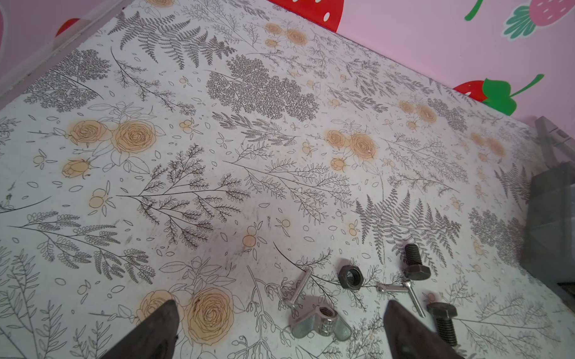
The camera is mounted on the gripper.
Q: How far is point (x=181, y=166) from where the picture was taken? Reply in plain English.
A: Approximately 22.0 cm.
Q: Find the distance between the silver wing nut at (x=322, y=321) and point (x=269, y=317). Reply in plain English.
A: It's about 4.5 cm.
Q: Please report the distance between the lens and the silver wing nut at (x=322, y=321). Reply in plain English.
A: Estimated at 17.3 cm.
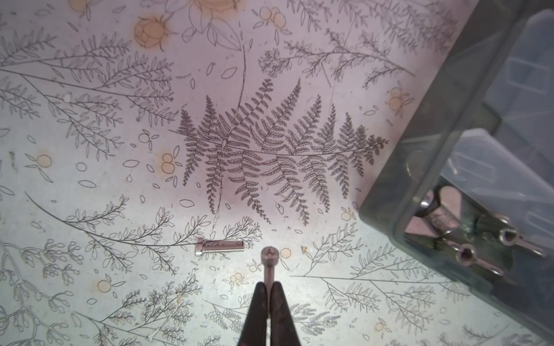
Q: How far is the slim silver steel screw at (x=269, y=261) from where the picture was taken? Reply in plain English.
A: Approximately 9.3 cm.
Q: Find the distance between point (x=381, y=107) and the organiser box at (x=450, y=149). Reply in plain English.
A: It's about 6.2 cm.
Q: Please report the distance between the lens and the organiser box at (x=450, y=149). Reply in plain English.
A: Estimated at 10.2 cm.
